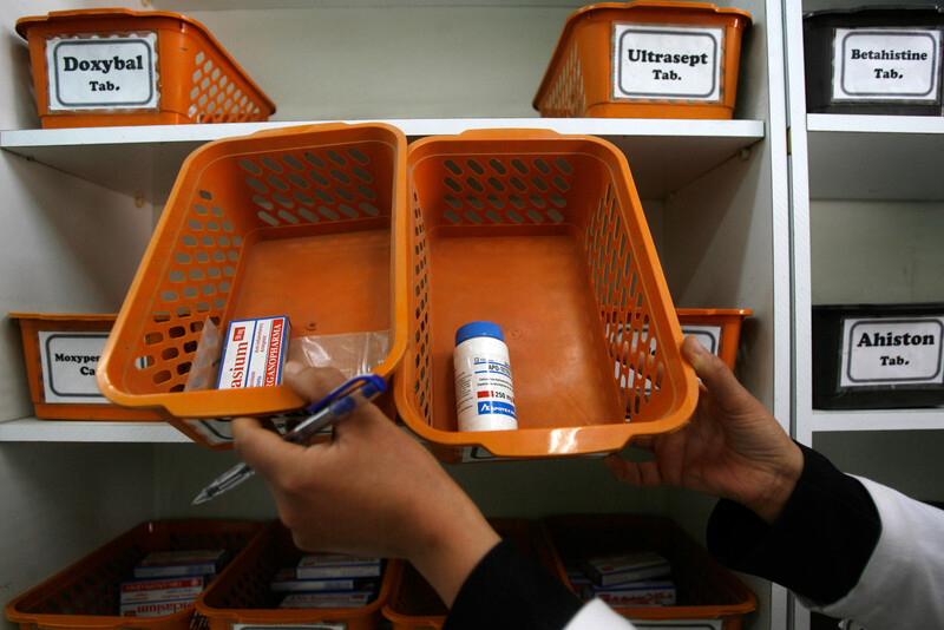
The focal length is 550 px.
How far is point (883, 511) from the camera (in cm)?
43.6
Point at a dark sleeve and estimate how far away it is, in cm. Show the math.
Pixel: (804, 535)
Endpoints: (709, 550), (880, 522)
Size in pixels = √((880 - 709)² + (550 - 522)²) = 173 px
Physical size ≈ 13.7 cm
Distance = focal length × physical size / size in pixels = 550 × 13.7 / 173 = 43.6 cm
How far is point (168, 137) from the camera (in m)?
0.486
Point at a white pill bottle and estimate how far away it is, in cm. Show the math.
Pixel: (483, 379)
Endpoints: (477, 322), (489, 430)
Size in pixels = √((489 - 477)² + (430 - 322)²) = 109 px
Physical size ≈ 8.0 cm
Distance = focal length × physical size / size in pixels = 550 × 8.0 / 109 = 40.4 cm
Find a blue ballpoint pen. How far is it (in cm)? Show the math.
Pixel: (307, 426)
Endpoints: (191, 504), (382, 379)
Size in pixels = √((382 - 191)² + (504 - 379)²) = 228 px
Physical size ≈ 12.8 cm
Distance = focal length × physical size / size in pixels = 550 × 12.8 / 228 = 30.9 cm
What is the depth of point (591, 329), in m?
0.498
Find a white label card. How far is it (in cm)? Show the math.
Pixel: (103, 72)
Endpoints: (47, 74), (156, 71)
Size in pixels = √((156 - 47)² + (74 - 71)²) = 109 px
Physical size ≈ 9.9 cm
Distance = focal length × physical size / size in pixels = 550 × 9.9 / 109 = 50.0 cm
